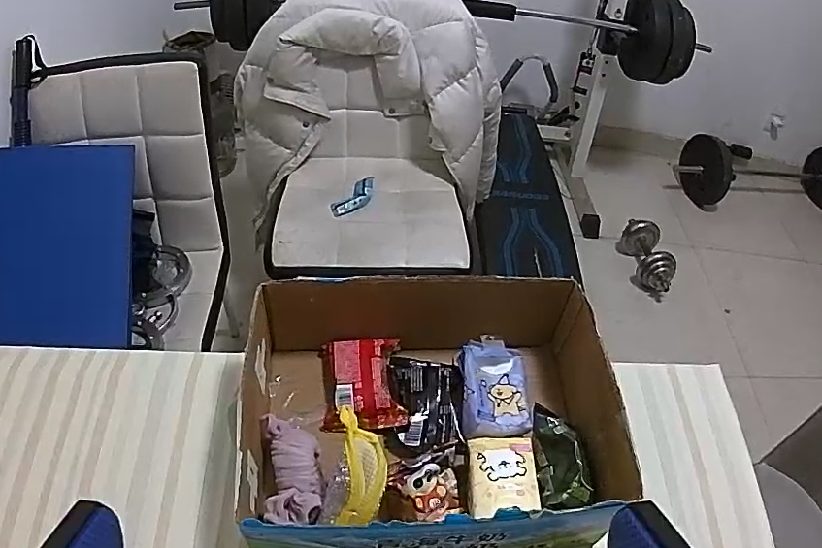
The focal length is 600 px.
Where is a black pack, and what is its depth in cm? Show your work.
Position in the image: (425, 396)
Edges: (399, 403), (458, 403)
Apparent span = 458 − 399 = 59 px
Real span ≈ 5.8 cm
Depth = focal length × real span ÷ apparent span = 600 × 5.8 ÷ 59 = 59.0 cm
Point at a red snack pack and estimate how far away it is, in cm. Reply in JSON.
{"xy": [359, 376], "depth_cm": 58.0}
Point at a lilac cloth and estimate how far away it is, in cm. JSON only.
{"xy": [289, 464], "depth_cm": 50.9}
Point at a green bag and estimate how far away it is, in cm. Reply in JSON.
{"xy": [563, 464], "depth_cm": 50.3}
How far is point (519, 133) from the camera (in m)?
1.831
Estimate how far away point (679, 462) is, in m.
0.563
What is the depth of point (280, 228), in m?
1.211
